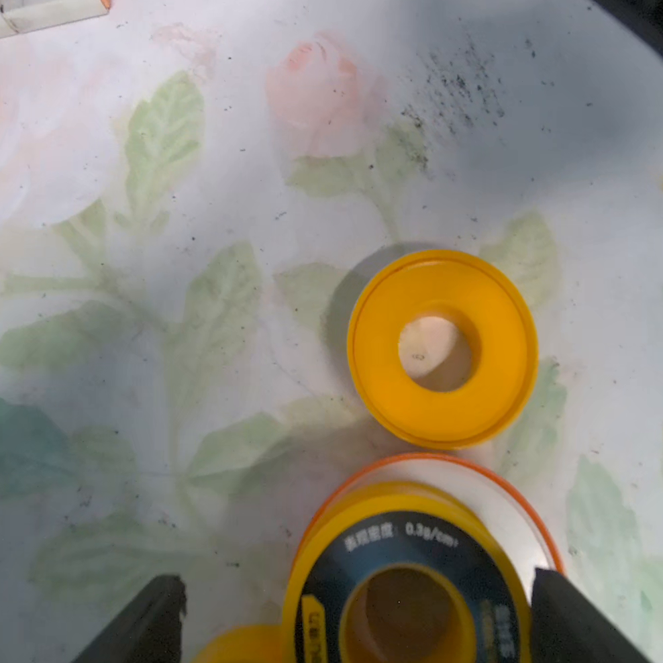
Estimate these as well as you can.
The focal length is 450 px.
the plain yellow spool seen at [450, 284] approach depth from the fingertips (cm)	6.3
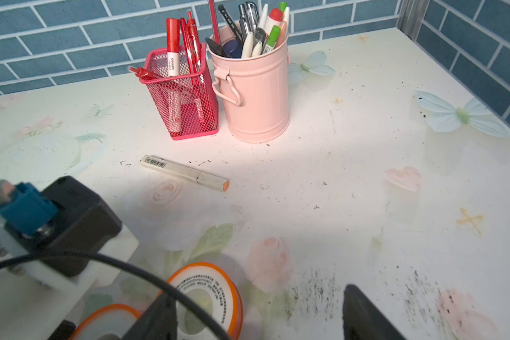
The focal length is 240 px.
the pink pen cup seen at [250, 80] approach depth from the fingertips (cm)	21.7
